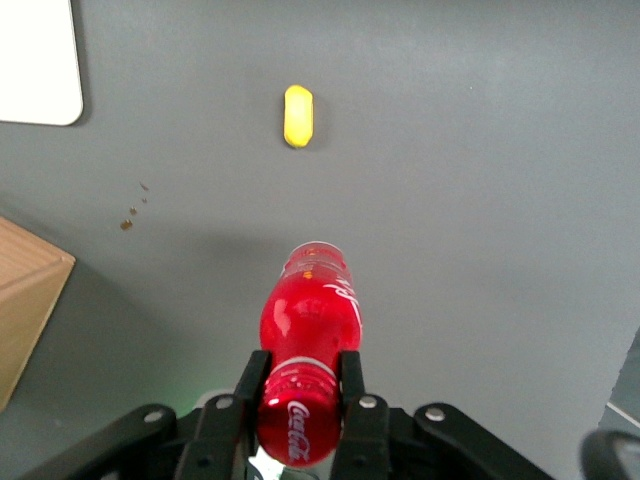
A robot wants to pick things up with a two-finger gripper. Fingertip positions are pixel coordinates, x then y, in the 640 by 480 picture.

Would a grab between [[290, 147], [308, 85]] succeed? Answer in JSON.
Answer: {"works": true}

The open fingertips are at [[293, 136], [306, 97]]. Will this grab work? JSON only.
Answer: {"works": false, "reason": "too_narrow"}

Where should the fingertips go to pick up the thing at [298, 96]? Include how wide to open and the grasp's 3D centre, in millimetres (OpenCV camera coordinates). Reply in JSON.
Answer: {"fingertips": [[279, 115], [319, 117]], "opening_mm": 58, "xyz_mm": [-36, -179, 556]}

